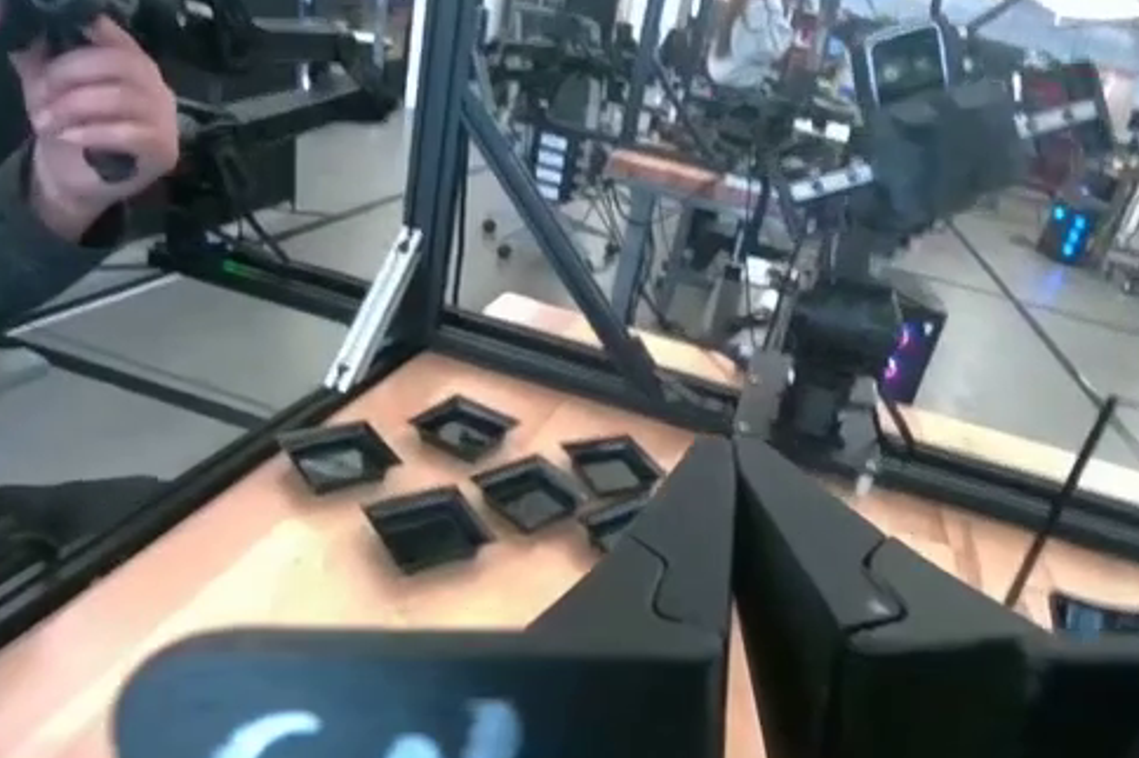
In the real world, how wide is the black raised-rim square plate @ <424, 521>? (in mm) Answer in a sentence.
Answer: A grasp on the black raised-rim square plate @ <424, 521> requires a jaw opening of about 57 mm.
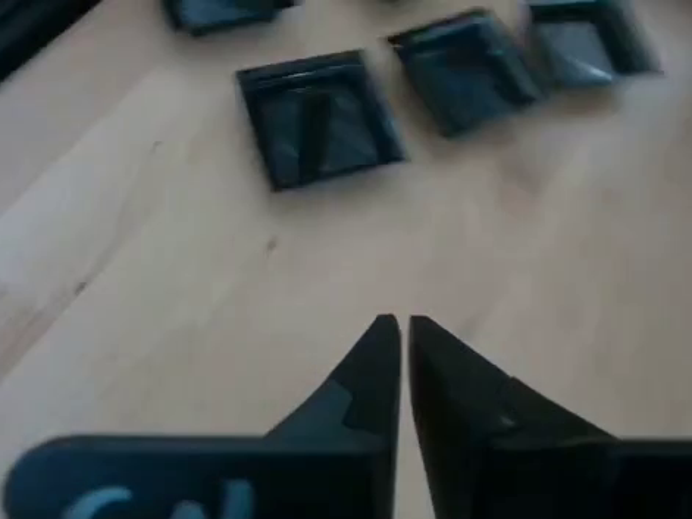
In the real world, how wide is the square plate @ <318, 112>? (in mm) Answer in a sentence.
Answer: A grasp on the square plate @ <318, 112> requires a jaw opening of about 60 mm.
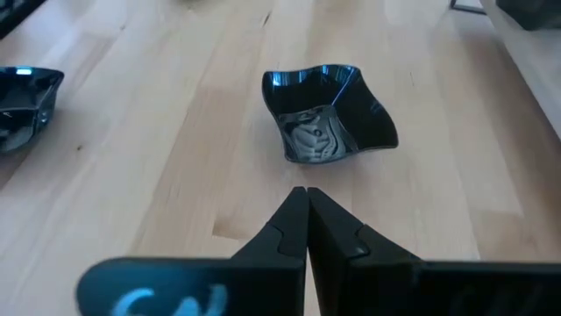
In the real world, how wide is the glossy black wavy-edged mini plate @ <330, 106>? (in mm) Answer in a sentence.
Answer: A grasp on the glossy black wavy-edged mini plate @ <330, 106> requires a jaw opening of about 82 mm.
